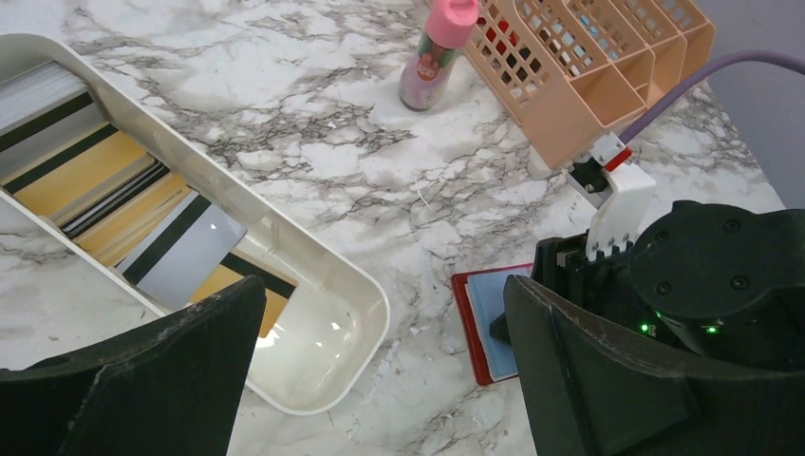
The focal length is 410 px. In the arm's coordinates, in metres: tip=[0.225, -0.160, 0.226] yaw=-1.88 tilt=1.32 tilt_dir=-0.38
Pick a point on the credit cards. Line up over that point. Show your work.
Credit cards: pixel (84, 176)
Going straight down, the gripper lands at: (321, 364)
Gap right in the image ≈ -0.194 m
Gap up in the image ≈ 0.128 m
Image right, in the arm's axes = (cos(yaw), sin(yaw)) = (cos(-1.88), sin(-1.88)) = (-0.304, -0.953)
Image up, in the arm's axes = (-sin(yaw), cos(yaw)) = (0.953, -0.304)
Move = gap right × image right + gap up × image up = -0.194 × (-0.304, -0.953) + 0.128 × (0.953, -0.304) = (0.181, 0.146) m
Goal = tip + move = (0.225, -0.160) + (0.181, 0.146) = (0.406, -0.014) m
Length of the move = √(0.181² + 0.146²) = 0.233 m
Lined up before moving (within 0.02 m)? 0.233 ≥ 0.02, so no
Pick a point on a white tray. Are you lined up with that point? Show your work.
White tray: pixel (313, 261)
Going straight down, the gripper lands at: (321, 364)
Gap right in the image ≈ -0.015 m
Gap up in the image ≈ 0.074 m
Image right, in the arm's axes = (cos(yaw), sin(yaw)) = (cos(-1.88), sin(-1.88)) = (-0.304, -0.953)
Image up, in the arm's axes = (-sin(yaw), cos(yaw)) = (0.953, -0.304)
Move = gap right × image right + gap up × image up = -0.015 × (-0.304, -0.953) + 0.074 × (0.953, -0.304) = (0.075, -0.008) m
Goal = tip + move = (0.225, -0.160) + (0.075, -0.008) = (0.300, -0.168) m
Length of the move = √(0.075² + (-0.008)²) = 0.075 m
Lined up (within 0.02 m)? 0.075 ≥ 0.02, so no
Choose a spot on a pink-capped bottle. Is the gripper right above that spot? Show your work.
Pink-capped bottle: pixel (436, 57)
Going straight down, the gripper lands at: (321, 364)
Gap right in the image ≈ 0.076 m
Gap up in the image ≈ 0.274 m
Image right, in the arm's axes = (cos(yaw), sin(yaw)) = (cos(-1.88), sin(-1.88)) = (-0.304, -0.953)
Image up, in the arm's axes = (-sin(yaw), cos(yaw)) = (0.953, -0.304)
Move = gap right × image right + gap up × image up = 0.076 × (-0.304, -0.953) + 0.274 × (0.953, -0.304) = (0.238, -0.156) m
Goal = tip + move = (0.225, -0.160) + (0.238, -0.156) = (0.463, -0.316) m
Length of the move = √(0.238² + (-0.156)²) = 0.285 m
Lined up (within 0.02 m)? 0.285 ≥ 0.02, so no
